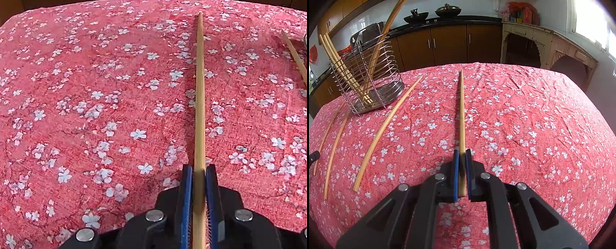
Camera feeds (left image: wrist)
The estimated distance from the long bamboo chopstick at (200, 97) to the table at (54, 116) is 11.5 centimetres.
The Euclidean distance from point (89, 59) to point (293, 81) measures 19.2 centimetres.
From the lens, the long bamboo chopstick at (200, 97) is about 16.0 centimetres away.
Seen from the camera, of the table at (54, 116) and point (297, 1) the further one is point (297, 1).
A straight line from point (270, 73) to point (265, 75) would be 0.7 centimetres long.
